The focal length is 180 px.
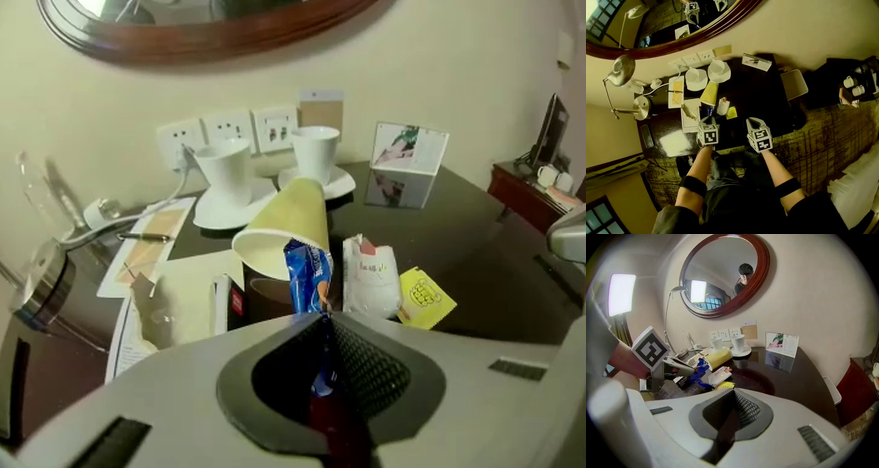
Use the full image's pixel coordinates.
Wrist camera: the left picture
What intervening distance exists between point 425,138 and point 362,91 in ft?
0.590

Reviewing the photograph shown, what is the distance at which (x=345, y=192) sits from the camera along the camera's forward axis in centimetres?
30.3

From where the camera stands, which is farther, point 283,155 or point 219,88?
point 283,155

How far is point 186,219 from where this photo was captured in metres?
0.302

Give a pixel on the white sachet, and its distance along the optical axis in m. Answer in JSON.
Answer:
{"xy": [368, 277], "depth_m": 0.182}

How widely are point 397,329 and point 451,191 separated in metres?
0.396

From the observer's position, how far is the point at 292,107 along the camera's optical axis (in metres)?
0.320

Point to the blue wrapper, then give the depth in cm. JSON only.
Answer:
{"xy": [308, 275], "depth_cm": 13.2}

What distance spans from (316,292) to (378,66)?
18.66 inches

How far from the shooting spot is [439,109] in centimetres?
36.5

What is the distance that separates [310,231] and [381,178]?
275mm

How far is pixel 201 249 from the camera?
25.0 cm

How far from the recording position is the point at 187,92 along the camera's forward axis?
263 mm

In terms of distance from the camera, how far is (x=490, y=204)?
0.826 ft

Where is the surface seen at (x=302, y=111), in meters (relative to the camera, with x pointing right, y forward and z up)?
(0.012, 0.333, 0.254)

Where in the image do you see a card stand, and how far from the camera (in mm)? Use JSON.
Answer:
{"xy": [405, 165], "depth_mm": 366}

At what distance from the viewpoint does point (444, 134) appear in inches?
11.20

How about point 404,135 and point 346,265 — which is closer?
point 346,265

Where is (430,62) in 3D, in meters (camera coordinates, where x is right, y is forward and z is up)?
(0.338, 0.273, 0.449)

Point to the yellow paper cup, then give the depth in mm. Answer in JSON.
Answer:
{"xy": [287, 231], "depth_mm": 162}

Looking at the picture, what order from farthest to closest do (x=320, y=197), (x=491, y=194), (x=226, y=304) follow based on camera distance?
(x=491, y=194) > (x=320, y=197) > (x=226, y=304)
